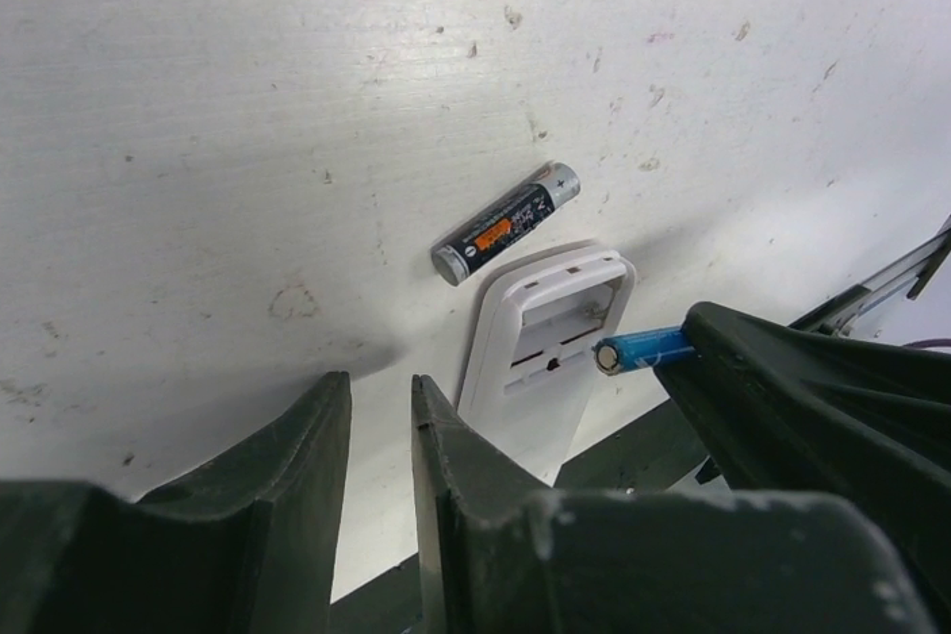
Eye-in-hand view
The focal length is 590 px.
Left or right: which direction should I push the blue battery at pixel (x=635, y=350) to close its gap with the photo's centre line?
left
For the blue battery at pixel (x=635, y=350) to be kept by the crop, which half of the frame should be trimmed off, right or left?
left
